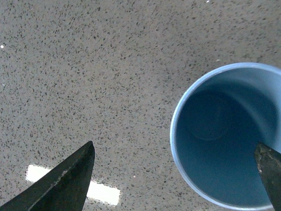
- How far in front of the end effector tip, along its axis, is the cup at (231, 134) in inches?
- Close to 3.1 in.
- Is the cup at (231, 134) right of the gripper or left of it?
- I'd say right.
